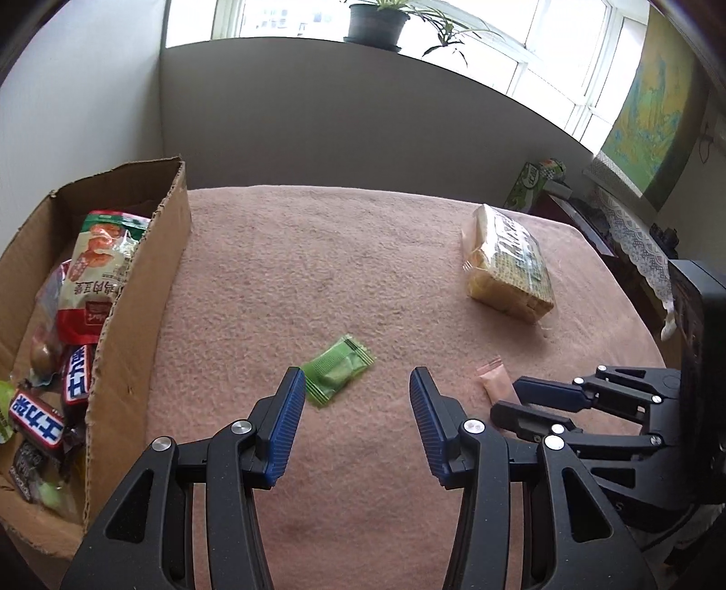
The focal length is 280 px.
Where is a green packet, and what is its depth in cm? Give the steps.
Pixel: (338, 375)
Edge pixels: (320, 354), (346, 384)
Span in the image = √((346 - 320)² + (384 - 354)²) = 40 px
True span ≈ 2.2 cm
Distance from the camera = focal length · true span / span in the image = 280 · 2.2 / 40 = 15.4 cm
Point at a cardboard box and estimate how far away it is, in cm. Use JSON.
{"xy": [136, 291], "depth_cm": 10.1}
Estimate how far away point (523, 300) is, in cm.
19.7
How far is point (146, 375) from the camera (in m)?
0.112
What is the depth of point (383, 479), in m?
0.117
